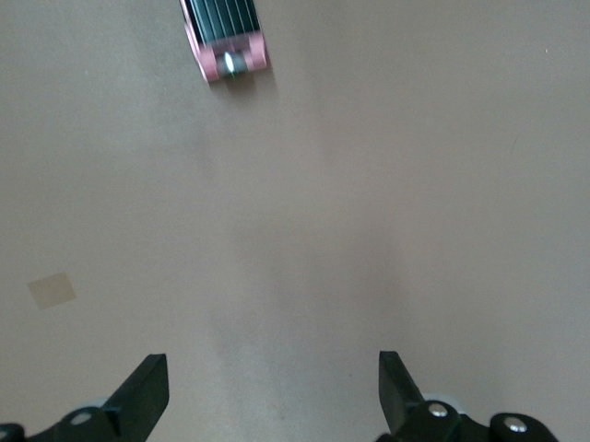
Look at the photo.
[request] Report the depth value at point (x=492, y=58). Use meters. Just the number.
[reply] 0.317
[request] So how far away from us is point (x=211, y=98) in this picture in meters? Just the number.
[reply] 0.283
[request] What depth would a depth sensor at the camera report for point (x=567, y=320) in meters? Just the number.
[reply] 0.361
